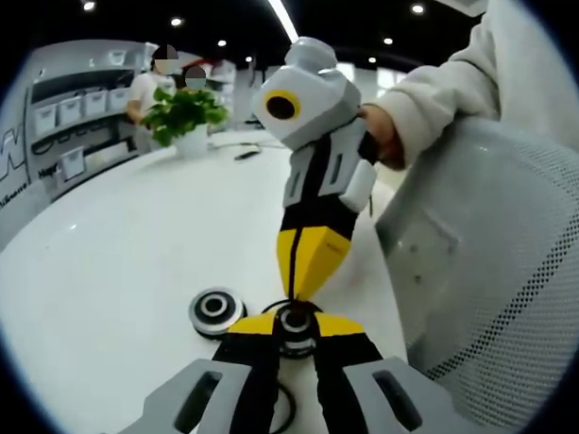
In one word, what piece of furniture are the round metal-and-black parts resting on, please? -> Table
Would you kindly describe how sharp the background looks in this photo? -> The background looks rather soft and blurry, with little fine detail.
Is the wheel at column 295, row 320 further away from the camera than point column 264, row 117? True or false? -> False.
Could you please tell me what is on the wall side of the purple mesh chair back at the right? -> The mesh chair back at the right is actually grey, not purple, and the wall side of it is hard to make out.
